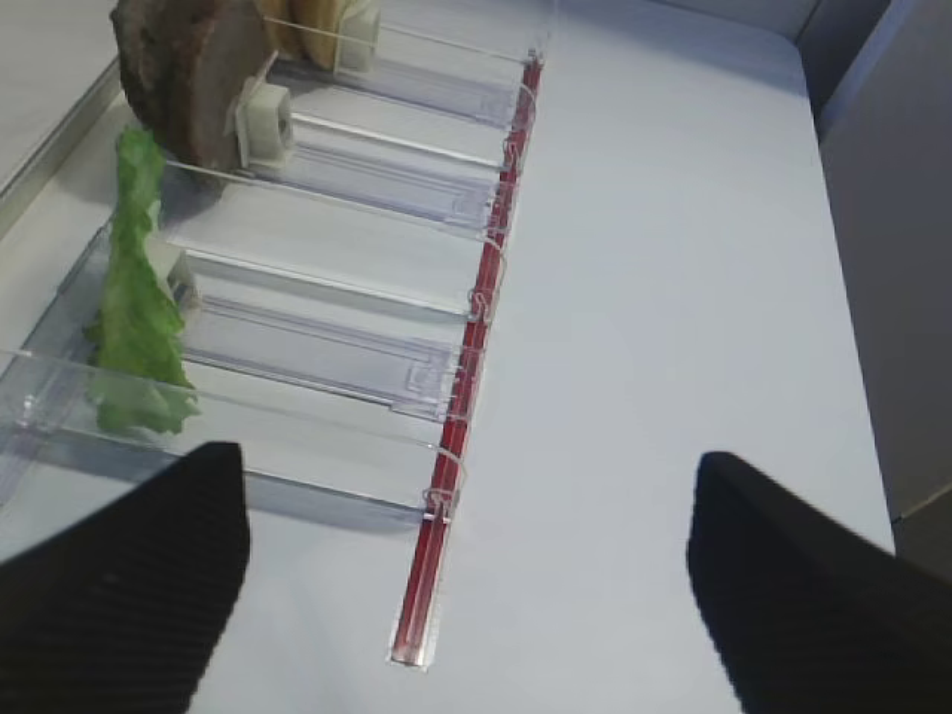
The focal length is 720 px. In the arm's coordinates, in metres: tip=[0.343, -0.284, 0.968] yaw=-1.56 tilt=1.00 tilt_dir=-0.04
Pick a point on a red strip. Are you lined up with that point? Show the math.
Red strip: pixel (408, 650)
Where the gripper would land, going straight down: (438, 683)
Error right in the image ≈ -0.011 m
Error up in the image ≈ 0.010 m
Image right, in the arm's axes = (cos(yaw), sin(yaw)) = (cos(-1.56), sin(-1.56)) = (0.011, -1.000)
Image up, in the arm's axes = (-sin(yaw), cos(yaw)) = (1.000, 0.011)
Move = error right * image right + error up * image up = -0.011 * (0.011, -1.000) + 0.010 * (1.000, 0.011) = (0.010, 0.011) m
New position = tip + move = (0.343, -0.284) + (0.010, 0.011) = (0.353, -0.273) m
Distance to move = sqrt(0.010^2 + 0.011^2) = 0.015 m
Lined up (within 0.02 m)? 0.015 < 0.02, so yes
